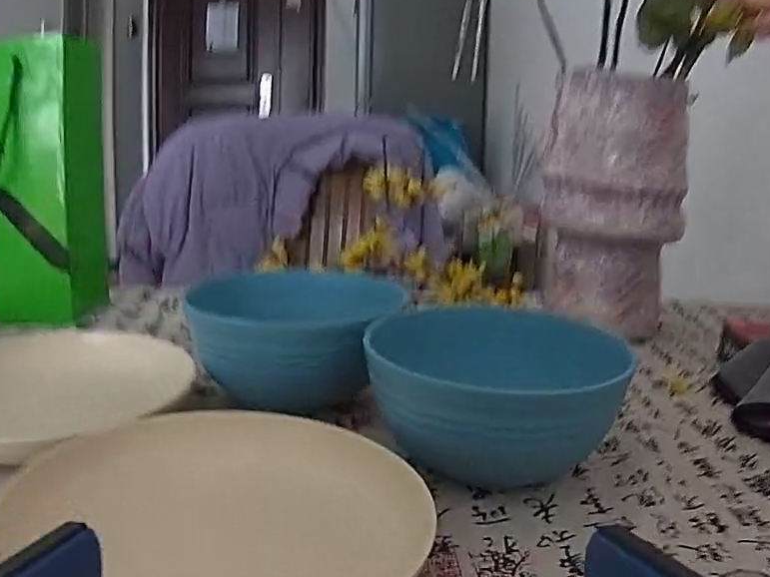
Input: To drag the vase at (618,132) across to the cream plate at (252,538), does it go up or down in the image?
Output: down
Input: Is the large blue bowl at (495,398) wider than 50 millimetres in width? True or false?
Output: True
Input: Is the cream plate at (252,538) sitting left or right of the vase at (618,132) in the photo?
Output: left
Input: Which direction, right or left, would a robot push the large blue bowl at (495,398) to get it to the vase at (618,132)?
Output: right
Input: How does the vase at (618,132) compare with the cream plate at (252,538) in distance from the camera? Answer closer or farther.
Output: farther
